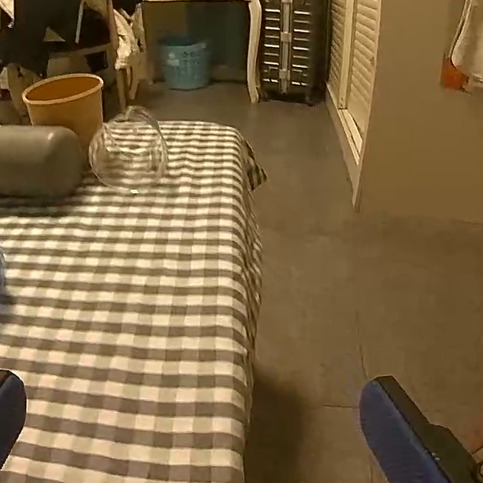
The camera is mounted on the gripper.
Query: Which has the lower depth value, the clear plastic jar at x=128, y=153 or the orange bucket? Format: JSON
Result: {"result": "orange bucket"}
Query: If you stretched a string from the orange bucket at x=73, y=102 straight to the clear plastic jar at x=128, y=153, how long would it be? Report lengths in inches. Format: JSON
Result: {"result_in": 3.8}
